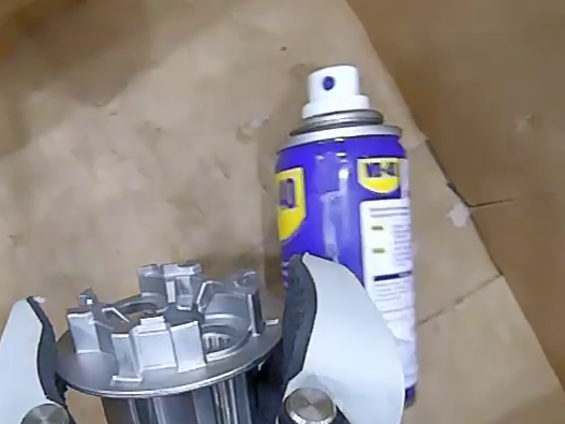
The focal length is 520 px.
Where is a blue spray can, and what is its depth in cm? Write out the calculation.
Pixel: (358, 207)
Edge pixels: (278, 237), (412, 231)
Size in pixels = sqrt((412 - 278)^2 + (237 - 231)^2) = 134 px
Physical size: about 4.5 cm
Depth = focal length * physical size / size in pixels = 520 * 4.5 / 134 = 17.5 cm
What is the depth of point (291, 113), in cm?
20.5
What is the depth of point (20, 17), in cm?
17.9
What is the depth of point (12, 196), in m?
0.205
